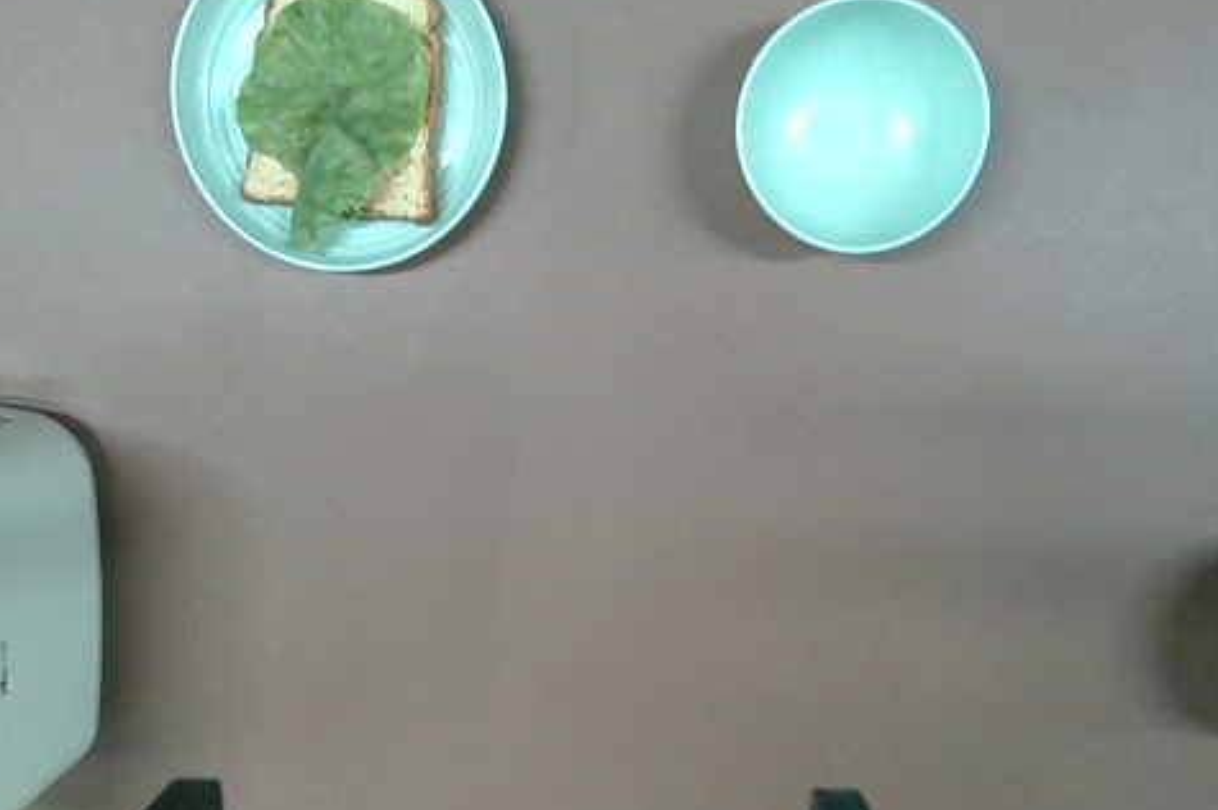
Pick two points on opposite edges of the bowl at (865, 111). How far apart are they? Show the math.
True size ≈ 13.4 cm
Edges: (737, 123), (988, 123)
Apparent size = 988 - 737 = 251 px
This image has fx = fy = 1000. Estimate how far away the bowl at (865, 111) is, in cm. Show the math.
Distance from the camera = focal length × true size / apparent size = 1000 × 13.4 / 251 = 53.4 cm
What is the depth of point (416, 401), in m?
0.630
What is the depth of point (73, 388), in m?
0.643
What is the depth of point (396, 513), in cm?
64.5
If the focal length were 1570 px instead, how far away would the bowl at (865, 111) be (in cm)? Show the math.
Distance from the camera = focal length × true size / apparent size = 1570 × 13.4 / 251 = 83.8 cm
